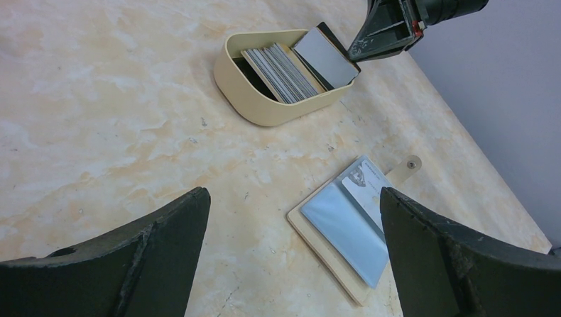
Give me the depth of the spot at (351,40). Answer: 588 millimetres
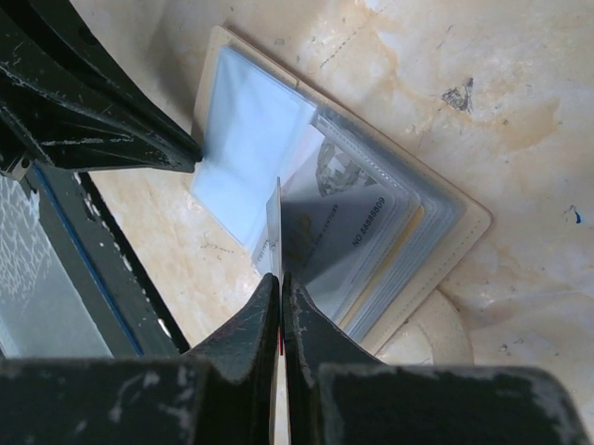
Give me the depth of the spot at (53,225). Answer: 409 millimetres
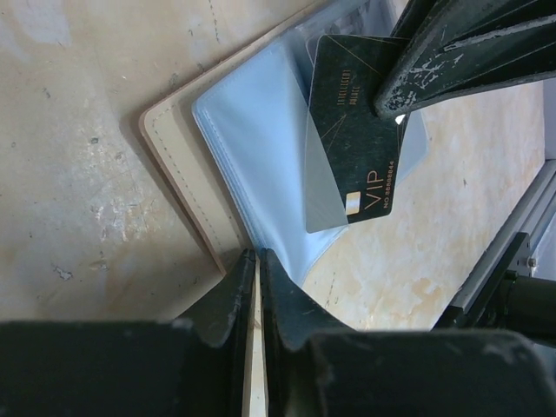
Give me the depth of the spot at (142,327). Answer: 33 millimetres
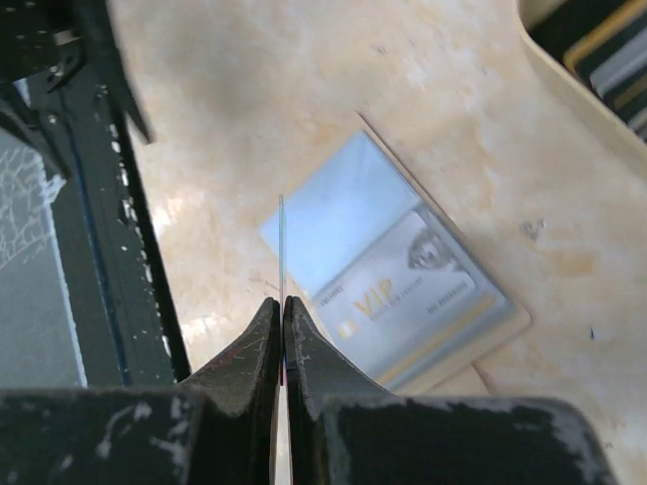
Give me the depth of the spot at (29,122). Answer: 213 millimetres
